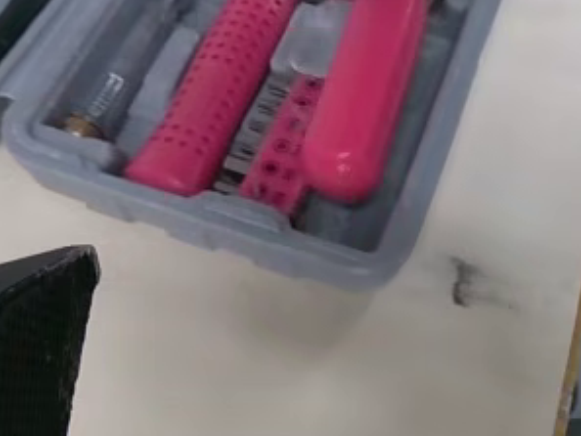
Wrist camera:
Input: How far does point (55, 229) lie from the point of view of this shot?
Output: about 22.3 cm
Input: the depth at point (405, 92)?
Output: about 21.6 cm
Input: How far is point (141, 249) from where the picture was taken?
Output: about 21.9 cm
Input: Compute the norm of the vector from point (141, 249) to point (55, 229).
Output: about 2.6 cm
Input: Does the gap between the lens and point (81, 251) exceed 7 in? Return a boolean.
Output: false
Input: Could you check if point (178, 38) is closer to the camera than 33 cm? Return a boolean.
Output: true
